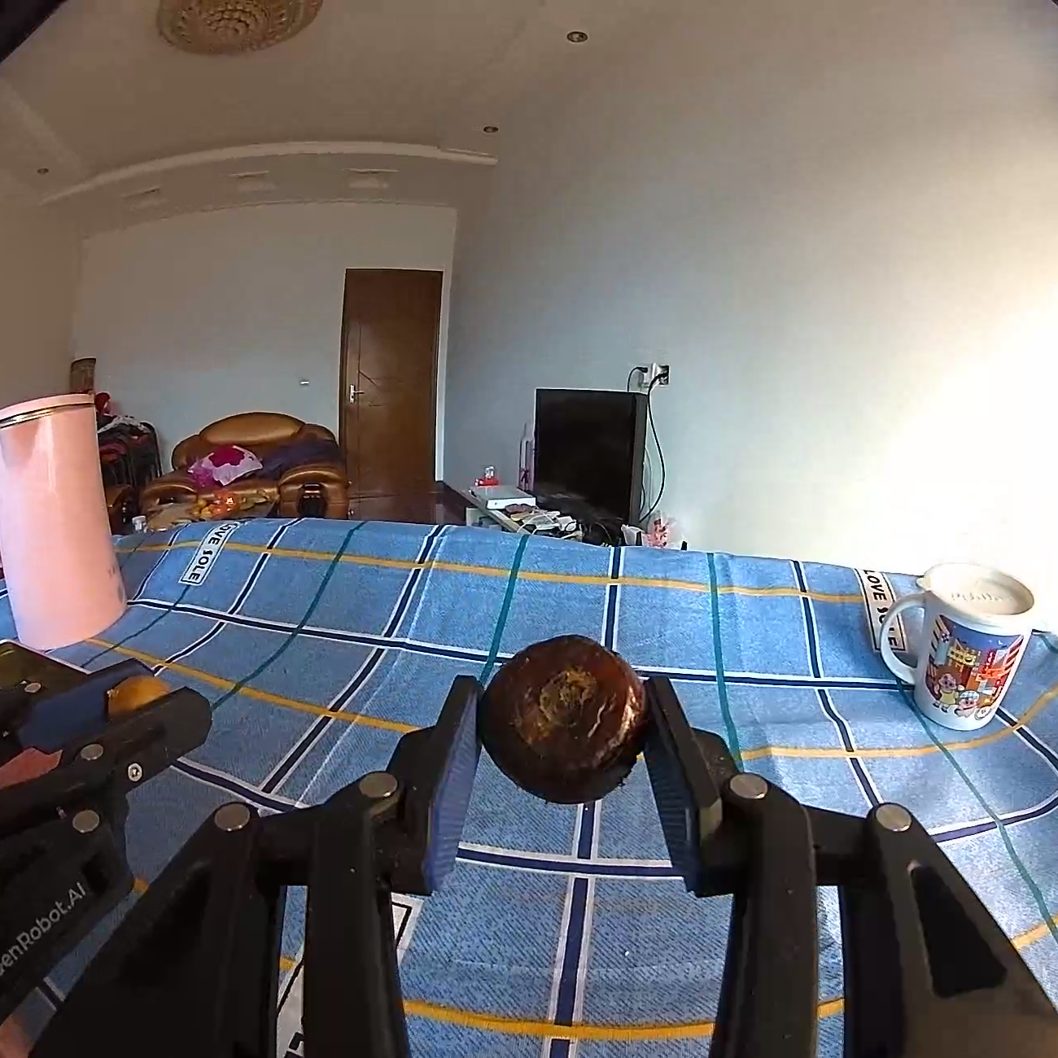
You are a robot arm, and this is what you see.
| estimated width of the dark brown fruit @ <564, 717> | 3.7 cm |
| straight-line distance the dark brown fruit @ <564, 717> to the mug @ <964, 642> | 29.3 cm |
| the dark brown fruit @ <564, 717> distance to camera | 10.3 cm |
